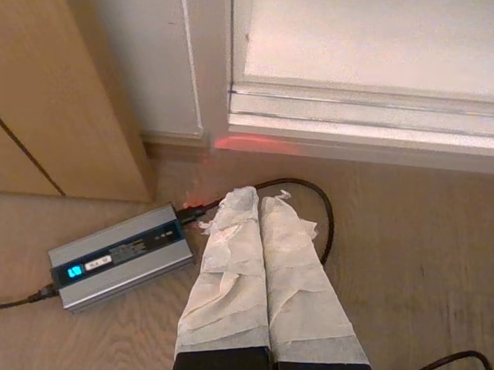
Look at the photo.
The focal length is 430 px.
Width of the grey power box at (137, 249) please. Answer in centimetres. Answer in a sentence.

From the image, the width of the grey power box at (137, 249) is estimated at 10.8 cm.

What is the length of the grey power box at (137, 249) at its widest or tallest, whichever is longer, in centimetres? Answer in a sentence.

The overall length of the grey power box at (137, 249) works out to 21.9 cm.

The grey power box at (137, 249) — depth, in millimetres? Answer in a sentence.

Relative to the camera, the grey power box at (137, 249) sits at a depth of 709 mm.

